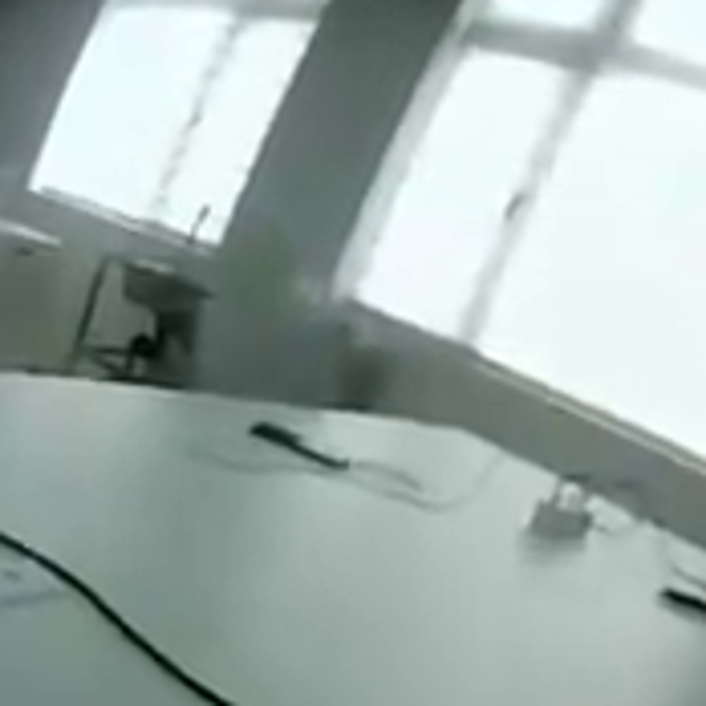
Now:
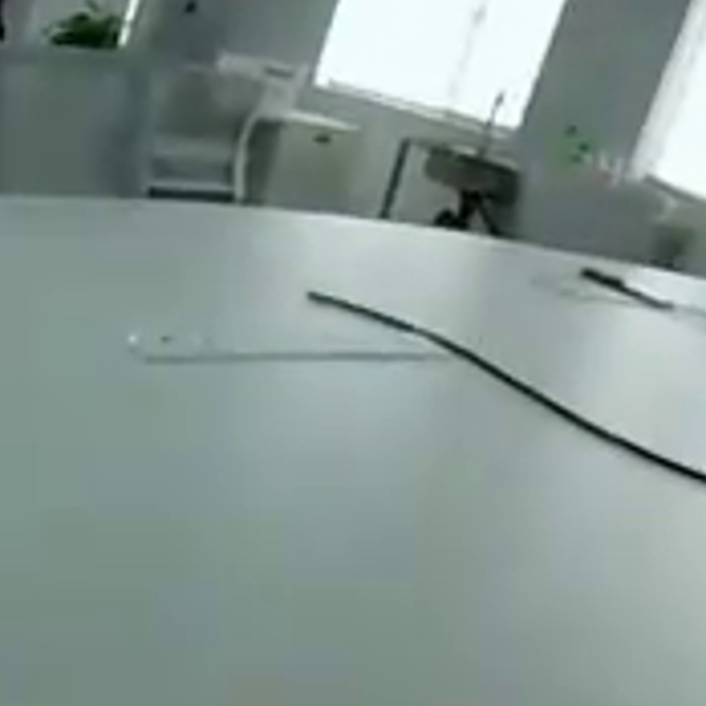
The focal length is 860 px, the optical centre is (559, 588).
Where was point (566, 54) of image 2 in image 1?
[274, 166]
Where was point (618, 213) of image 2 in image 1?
[312, 341]
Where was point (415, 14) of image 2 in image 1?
[131, 119]
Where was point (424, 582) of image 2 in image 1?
out of view
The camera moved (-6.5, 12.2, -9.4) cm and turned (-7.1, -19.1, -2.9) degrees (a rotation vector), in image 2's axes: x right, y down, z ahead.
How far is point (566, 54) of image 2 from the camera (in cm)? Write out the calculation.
In image 1: (274, 166)
Lens distortion: too large to triangulate
Depth ≈ 317.9 cm
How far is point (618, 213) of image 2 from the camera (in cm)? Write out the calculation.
In image 1: (312, 341)
Lens distortion: too large to triangulate
Depth ≈ 205.9 cm
